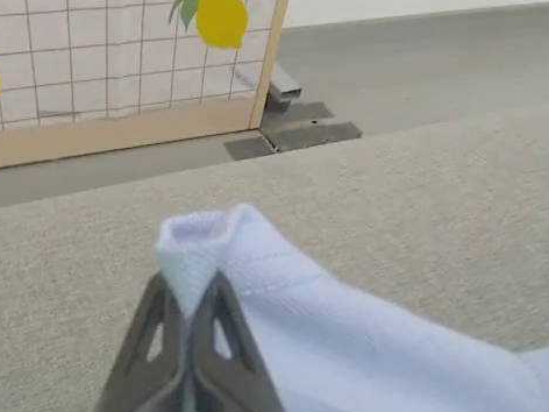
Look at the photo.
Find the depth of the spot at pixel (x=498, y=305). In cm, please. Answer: It's 28.1 cm away.
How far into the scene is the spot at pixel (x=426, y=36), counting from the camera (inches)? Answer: It's roughly 52.1 in from the lens.
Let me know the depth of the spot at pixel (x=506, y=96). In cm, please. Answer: 118.9 cm, roughly.
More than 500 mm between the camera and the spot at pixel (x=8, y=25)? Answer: Yes.
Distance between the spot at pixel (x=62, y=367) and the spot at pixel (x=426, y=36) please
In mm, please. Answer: About 1260 mm, straight-line.
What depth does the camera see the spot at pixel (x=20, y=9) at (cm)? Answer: Maybe 64.7 cm.
